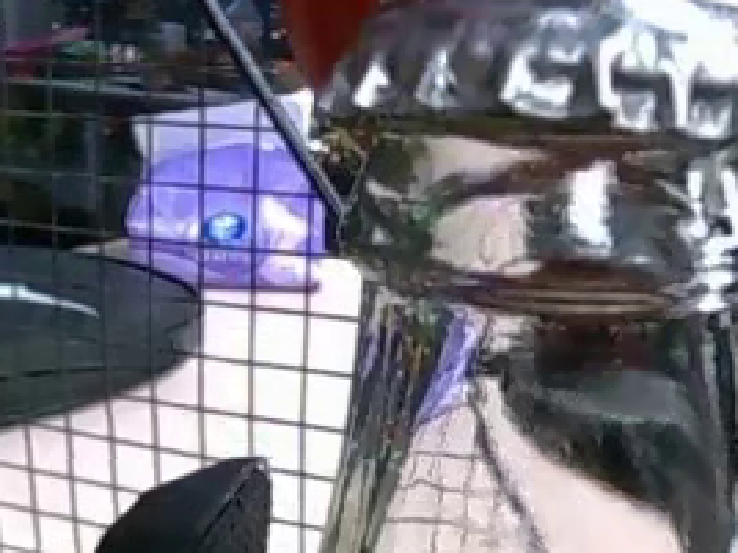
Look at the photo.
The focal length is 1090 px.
> How far does the cap at (x=576, y=67) lie from the point of view of this shot?
Close to 2.6 in.
> Tell me the distance from the viewpoint to point (x=720, y=339).
2.9 in or so.
> What is the distance between the camera and point (x=384, y=469)?
Somewhere near 3.1 in.
> Distance of point (x=483, y=114) from the lens?
Its depth is about 2.7 in.
> Distance between point (x=381, y=350) and the cap at (x=576, y=67) please
Roughly 1.0 in.
> What distance separates point (x=703, y=337) from the camera?
Looks like 2.8 in.
> How do point (x=359, y=436) and point (x=194, y=361) compare, which is closer to the camera?
Point (x=359, y=436).
> distance from camera to point (x=381, y=350)?
3.2 in.
